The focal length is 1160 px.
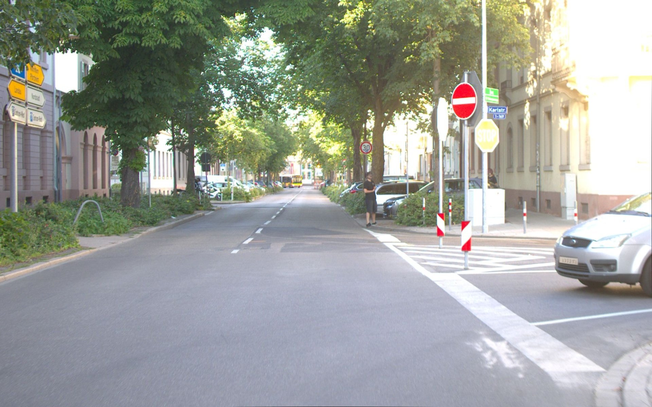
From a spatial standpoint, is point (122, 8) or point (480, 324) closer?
point (480, 324)

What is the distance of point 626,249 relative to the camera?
46.9 feet

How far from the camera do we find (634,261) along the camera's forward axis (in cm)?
1430

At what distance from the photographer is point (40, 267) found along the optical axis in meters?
20.4

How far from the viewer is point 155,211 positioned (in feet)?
124

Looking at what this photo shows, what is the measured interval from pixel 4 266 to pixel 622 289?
10.2 m

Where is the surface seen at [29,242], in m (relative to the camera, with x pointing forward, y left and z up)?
(23.07, 5.84, -0.84)

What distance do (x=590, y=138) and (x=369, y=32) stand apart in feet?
28.1

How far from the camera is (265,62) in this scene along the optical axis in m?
61.0

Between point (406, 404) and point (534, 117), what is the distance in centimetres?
3858

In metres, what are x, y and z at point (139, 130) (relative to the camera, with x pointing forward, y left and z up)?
(37.95, 6.02, 2.25)

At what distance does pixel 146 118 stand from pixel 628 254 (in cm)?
2511

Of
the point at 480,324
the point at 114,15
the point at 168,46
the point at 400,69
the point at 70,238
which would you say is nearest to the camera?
the point at 480,324

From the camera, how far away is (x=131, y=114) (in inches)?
1485

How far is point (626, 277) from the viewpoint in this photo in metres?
14.4

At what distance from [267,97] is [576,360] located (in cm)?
5418

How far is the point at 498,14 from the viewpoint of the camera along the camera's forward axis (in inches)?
1363

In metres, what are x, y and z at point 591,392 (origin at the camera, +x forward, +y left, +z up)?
(8.11, -1.87, -1.34)

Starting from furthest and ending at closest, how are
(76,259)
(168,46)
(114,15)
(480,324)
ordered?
(168,46), (114,15), (76,259), (480,324)

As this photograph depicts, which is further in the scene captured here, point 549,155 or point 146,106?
point 549,155

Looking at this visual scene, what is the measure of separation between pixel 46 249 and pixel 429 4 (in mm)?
15797

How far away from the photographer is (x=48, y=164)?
164 ft

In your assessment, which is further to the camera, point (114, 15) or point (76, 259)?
point (114, 15)
